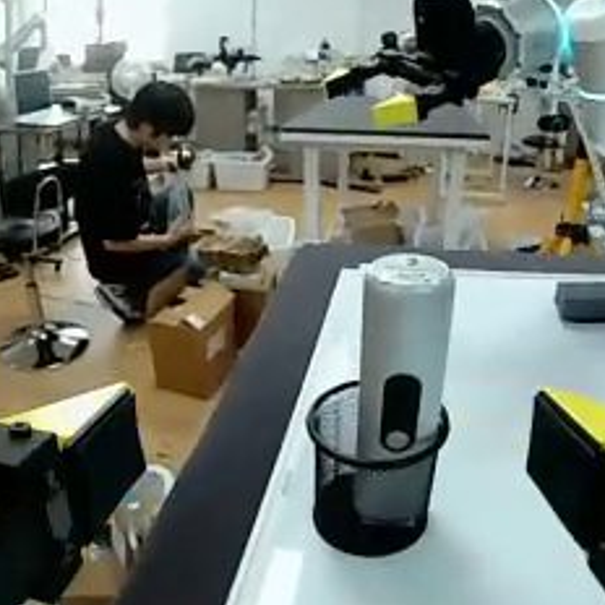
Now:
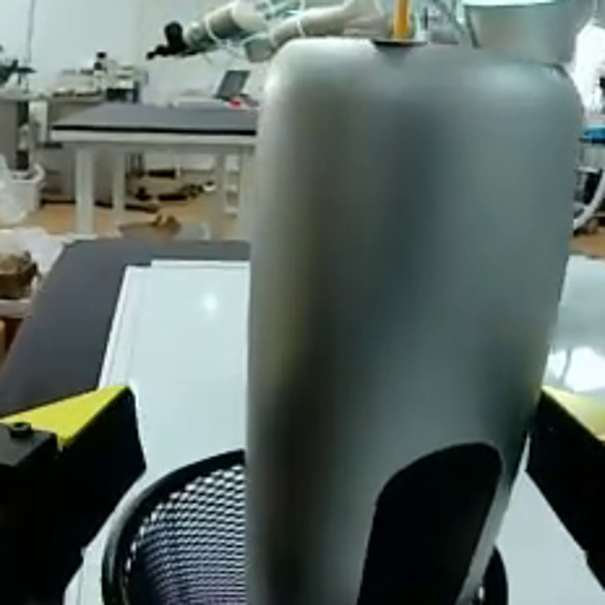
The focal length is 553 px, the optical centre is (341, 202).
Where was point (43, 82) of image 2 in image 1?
[268, 69]
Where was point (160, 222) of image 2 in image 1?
[381, 206]
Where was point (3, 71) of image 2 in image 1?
[230, 60]
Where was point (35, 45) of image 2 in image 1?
[259, 33]
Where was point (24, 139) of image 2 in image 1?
[253, 123]
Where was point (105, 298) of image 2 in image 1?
[322, 297]
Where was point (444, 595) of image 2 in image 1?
[408, 430]
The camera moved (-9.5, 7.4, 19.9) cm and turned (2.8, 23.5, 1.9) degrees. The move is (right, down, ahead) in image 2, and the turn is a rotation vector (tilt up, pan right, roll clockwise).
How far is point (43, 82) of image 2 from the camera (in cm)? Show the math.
Match in image 1: (268, 69)
Lens distortion: too large to triangulate
Estimated depth ≈ 410.8 cm
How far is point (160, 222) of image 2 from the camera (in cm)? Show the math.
Match in image 1: (381, 206)
Lens distortion: too large to triangulate
Estimated depth ≈ 230.3 cm
